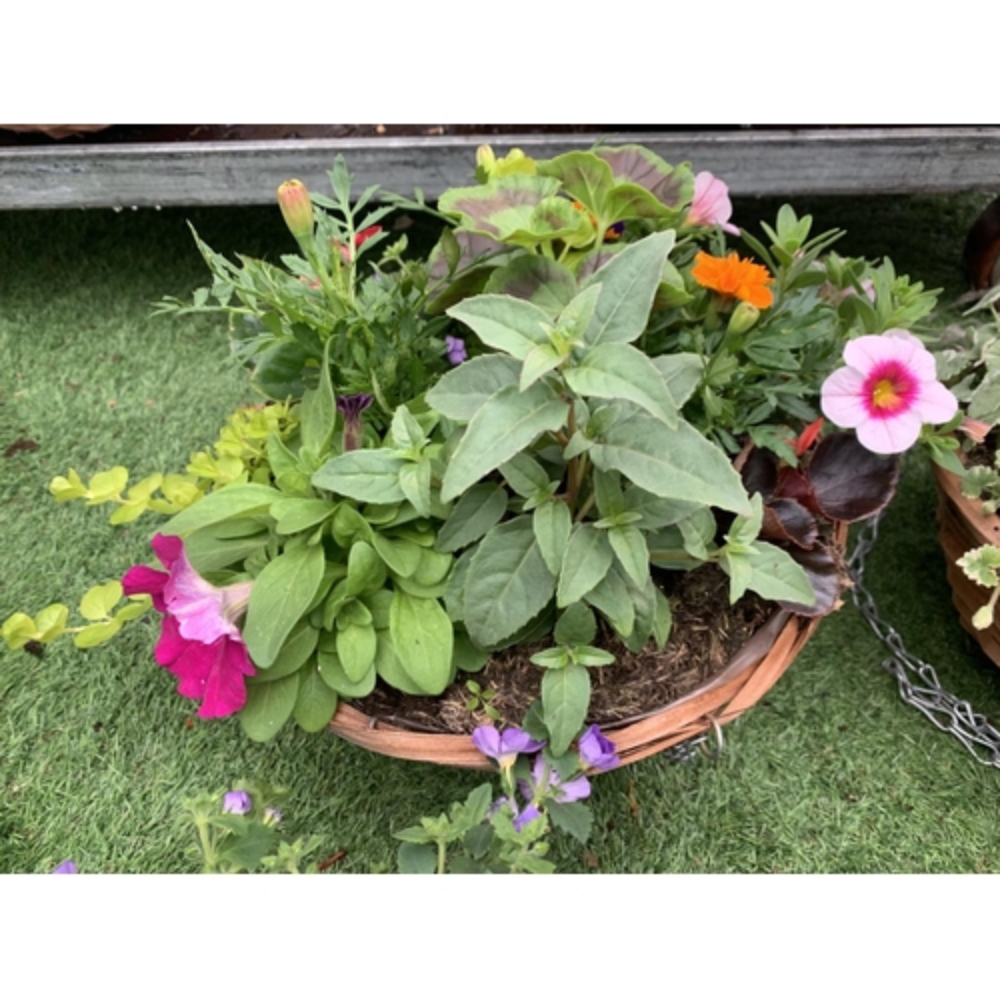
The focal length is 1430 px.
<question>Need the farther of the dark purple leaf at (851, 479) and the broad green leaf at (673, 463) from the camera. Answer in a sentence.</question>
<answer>Comparing how far the dark purple leaf at (851, 479) and the broad green leaf at (673, 463) are from the camera, the farther is the dark purple leaf.</answer>
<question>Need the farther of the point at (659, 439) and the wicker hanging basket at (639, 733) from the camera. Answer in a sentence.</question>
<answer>Comparing how far the point at (659, 439) and the wicker hanging basket at (639, 733) are from the camera, the farther is the wicker hanging basket at (639, 733).</answer>
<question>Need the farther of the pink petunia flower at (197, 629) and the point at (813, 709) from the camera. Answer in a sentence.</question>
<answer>Comparing how far the pink petunia flower at (197, 629) and the point at (813, 709) are from the camera, the farther is the point at (813, 709).</answer>
